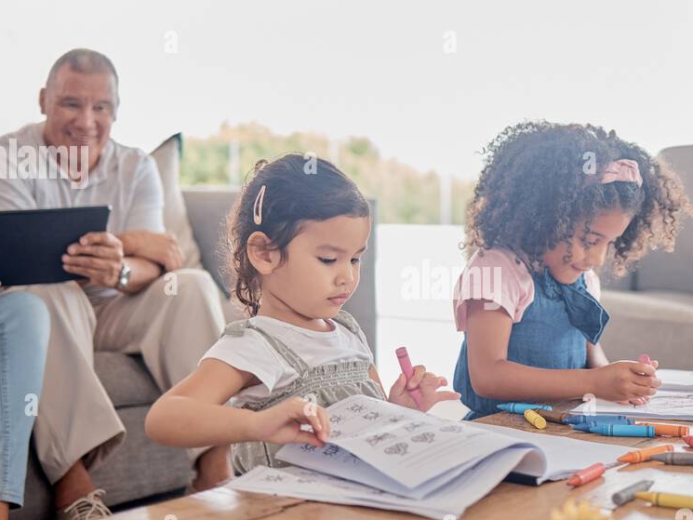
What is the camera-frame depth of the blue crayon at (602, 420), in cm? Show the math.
Opposite edges: (565, 422), (631, 422)
Actual span across the line of sight ~ 8.1 cm
Apparent span = 631 - 565 = 66 px
Focal length ~ 1020 px
Depth = focal length * actual span / apparent span = 1020 * 8.1 / 66 = 125.2 cm
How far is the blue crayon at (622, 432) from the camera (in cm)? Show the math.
Opposite edges: (587, 430), (656, 432)
Actual span across the line of sight ~ 8.0 cm
Apparent span = sqrt((656 - 587)**2 + (432 - 430)**2) = 69 px
Depth = focal length * actual span / apparent span = 1020 * 8.0 / 69 = 118.3 cm
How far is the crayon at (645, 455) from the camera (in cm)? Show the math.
Opposite edges: (617, 460), (674, 448)
Actual span across the line of sight ~ 6.1 cm
Apparent span = sqrt((674 - 617)**2 + (460 - 448)**2) = 58 px
Depth = focal length * actual span / apparent span = 1020 * 6.1 / 58 = 107.3 cm
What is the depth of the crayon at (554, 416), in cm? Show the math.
Opposite edges: (535, 412), (572, 416)
Actual span across the line of sight ~ 4.7 cm
Apparent span = sqrt((572 - 535)**2 + (416 - 412)**2) = 37 px
Depth = focal length * actual span / apparent span = 1020 * 4.7 / 37 = 129.6 cm
